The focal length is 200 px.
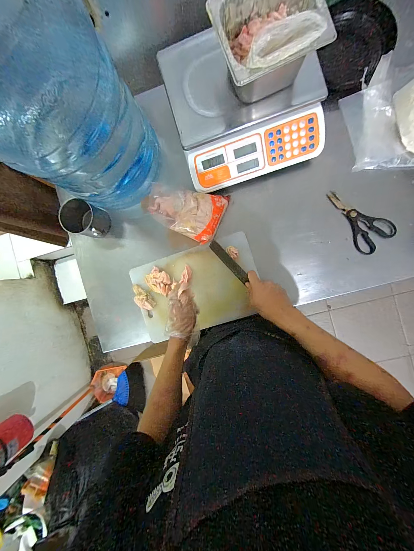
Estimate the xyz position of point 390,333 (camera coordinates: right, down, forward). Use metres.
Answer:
(1.155, 0.366, 1.288)

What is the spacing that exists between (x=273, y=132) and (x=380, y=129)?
264mm

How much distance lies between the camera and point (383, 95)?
1.540 feet

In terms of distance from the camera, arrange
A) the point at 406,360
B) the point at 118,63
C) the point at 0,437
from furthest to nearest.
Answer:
the point at 406,360, the point at 0,437, the point at 118,63

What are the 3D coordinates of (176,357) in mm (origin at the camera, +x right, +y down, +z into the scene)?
(-66, 175, 438)

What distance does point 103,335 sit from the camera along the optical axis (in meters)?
0.63

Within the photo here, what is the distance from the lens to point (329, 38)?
0.34 metres

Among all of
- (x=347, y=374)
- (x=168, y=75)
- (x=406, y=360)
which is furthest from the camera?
(x=406, y=360)

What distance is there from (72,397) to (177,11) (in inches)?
71.78

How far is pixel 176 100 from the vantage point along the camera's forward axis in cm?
46.2

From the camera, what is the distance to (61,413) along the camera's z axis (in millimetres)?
1219

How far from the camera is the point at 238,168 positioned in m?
0.51

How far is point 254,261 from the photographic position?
56.1cm

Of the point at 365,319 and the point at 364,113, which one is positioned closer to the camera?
the point at 364,113

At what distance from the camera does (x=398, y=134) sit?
492mm

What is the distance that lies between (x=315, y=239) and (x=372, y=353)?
127.2cm

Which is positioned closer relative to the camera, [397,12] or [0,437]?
[397,12]

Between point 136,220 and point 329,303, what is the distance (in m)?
1.26

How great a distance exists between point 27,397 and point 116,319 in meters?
0.96

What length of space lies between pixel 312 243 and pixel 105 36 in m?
0.69

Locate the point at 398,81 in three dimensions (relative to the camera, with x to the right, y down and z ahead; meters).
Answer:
(0.449, -0.456, 0.481)

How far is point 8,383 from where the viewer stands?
1068mm

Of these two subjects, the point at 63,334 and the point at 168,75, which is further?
the point at 63,334
